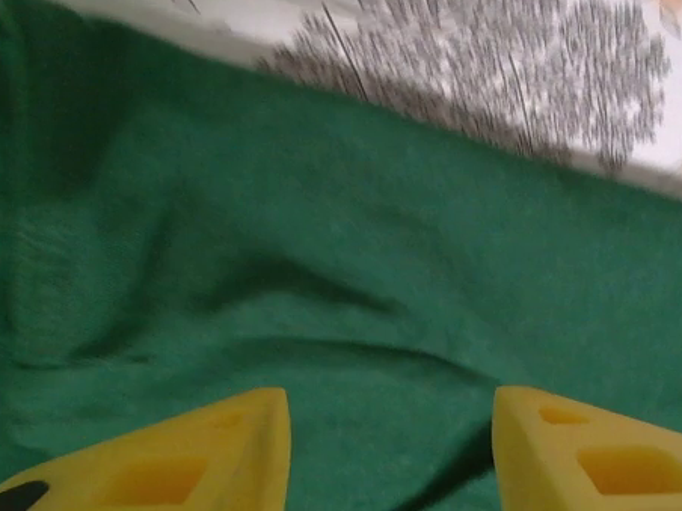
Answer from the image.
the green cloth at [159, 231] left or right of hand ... left
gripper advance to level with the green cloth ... 2.2 inches
